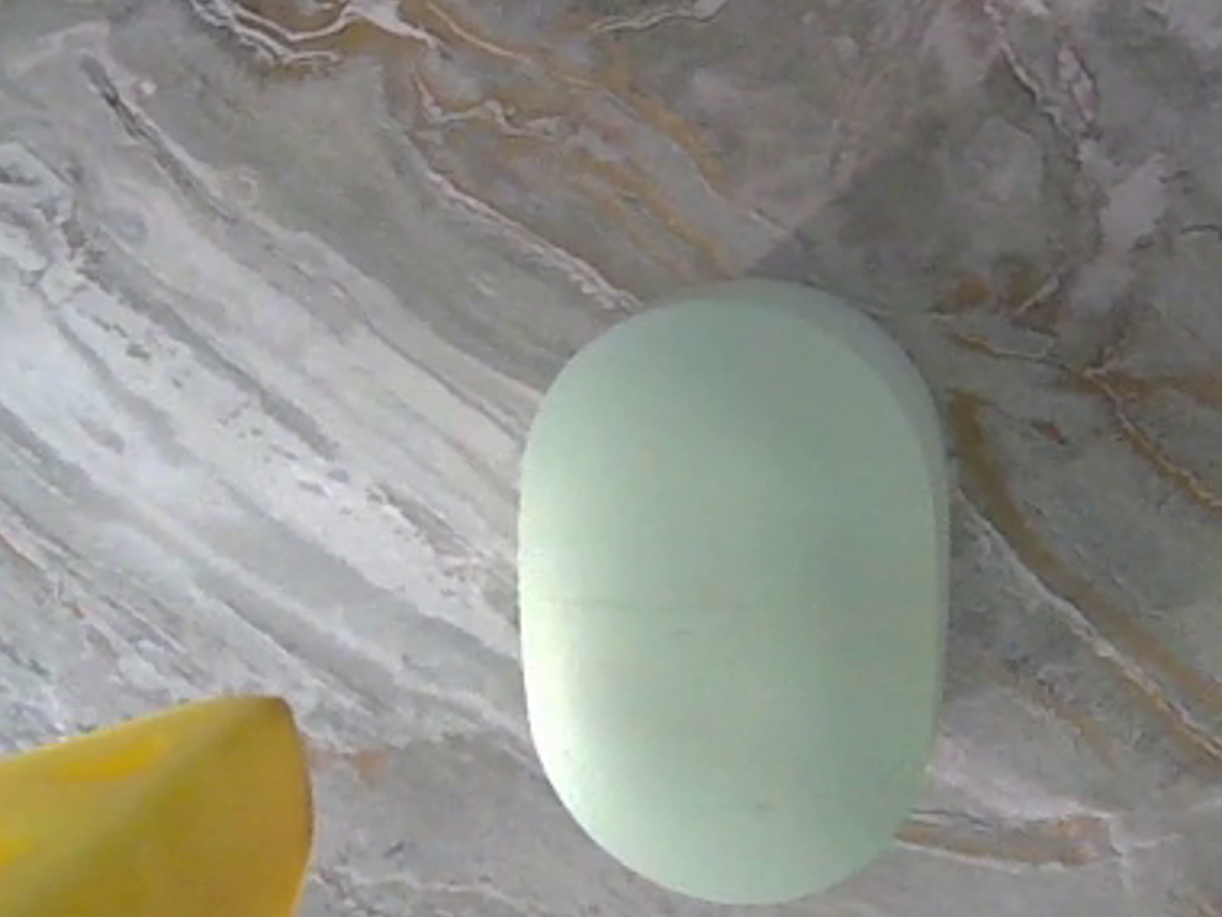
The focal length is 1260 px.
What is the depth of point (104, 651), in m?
0.16
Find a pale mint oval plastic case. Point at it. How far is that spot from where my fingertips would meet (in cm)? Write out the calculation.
Where the fingertips would meet: at (806, 750), depth ≈ 9.3 cm
Pale mint oval plastic case: at (734, 458), depth ≈ 11.0 cm
Ahead = object depth - fingertip depth = 11.0 - 9.3 = 1.7 cm
Right of the fingertips ≈ -0.6 cm
Down from the fingertips ≈ -1.9 cm
Distance = sqrt(ahead^2 + right^2 + down^2) = sqrt(1.7^2 + (-0.6)^2 + (-1.9)^2) = 2.6 cm
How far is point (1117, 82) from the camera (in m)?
0.13
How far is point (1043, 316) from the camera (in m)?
0.13
